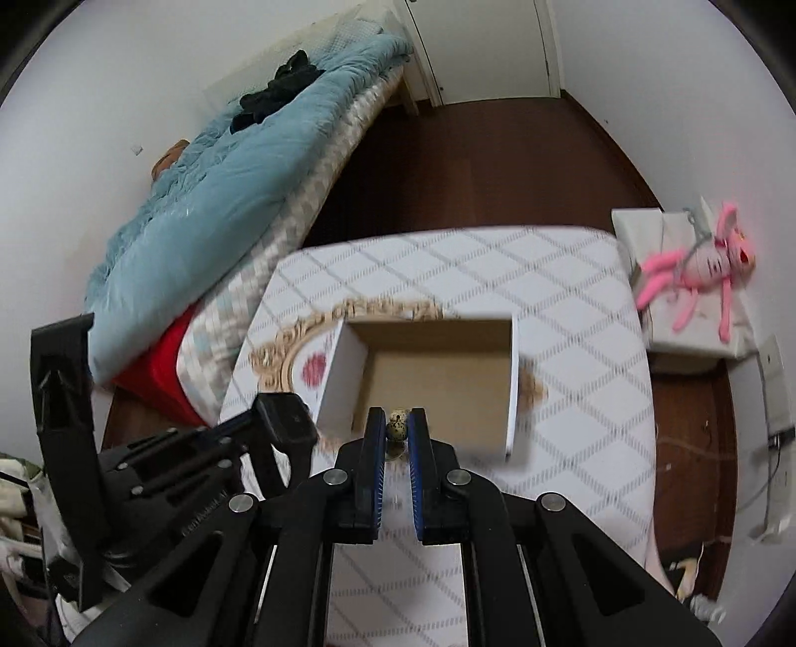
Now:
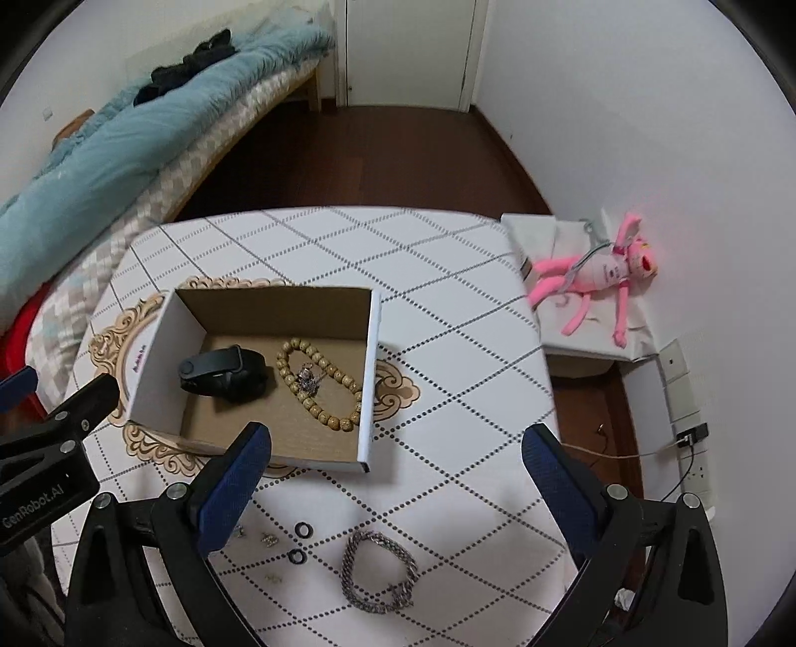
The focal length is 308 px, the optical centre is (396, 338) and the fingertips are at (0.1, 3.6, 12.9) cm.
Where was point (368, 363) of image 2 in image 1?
[513, 377]
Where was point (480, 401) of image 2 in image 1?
[595, 402]
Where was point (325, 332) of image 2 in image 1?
[472, 348]
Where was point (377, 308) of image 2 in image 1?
[517, 331]
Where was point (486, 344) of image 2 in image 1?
[601, 352]
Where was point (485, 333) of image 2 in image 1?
[601, 343]
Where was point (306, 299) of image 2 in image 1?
[458, 326]
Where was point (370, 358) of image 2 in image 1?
[514, 373]
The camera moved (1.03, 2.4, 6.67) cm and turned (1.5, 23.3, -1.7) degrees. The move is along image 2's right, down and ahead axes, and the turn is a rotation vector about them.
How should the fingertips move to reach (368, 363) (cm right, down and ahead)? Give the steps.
Match in image 1: (513, 377)
Lens distortion: too large to triangulate
Depth ≈ 18.6 cm
Right of the camera = (x - centre x) × depth / focal length = (368 - 396) × 18.6 / 308 = -1.7 cm
Down from the camera = (y - centre y) × depth / focal length = (363 - 338) × 18.6 / 308 = 1.5 cm
From the fingertips = (right, down, depth) - fingertips = (-1.7, 1.5, 18.6) - (0.1, 3.6, 12.9) = (-1.8, -2.1, 5.7) cm
Would closing now pinch that exact spot? no
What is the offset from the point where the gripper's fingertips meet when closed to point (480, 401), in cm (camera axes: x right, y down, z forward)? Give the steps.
Match in image 1: (595, 402)
Lens distortion: too large to triangulate
Depth ≈ 25.1 cm
Right of the camera ≈ 7.2 cm
Down from the camera ≈ 5.4 cm
From the fingertips = (right, down, depth) - fingertips = (7.2, 5.4, 25.1) - (0.1, 3.6, 12.9) = (7.1, 1.8, 12.2) cm
Would closing now pinch that exact spot? no
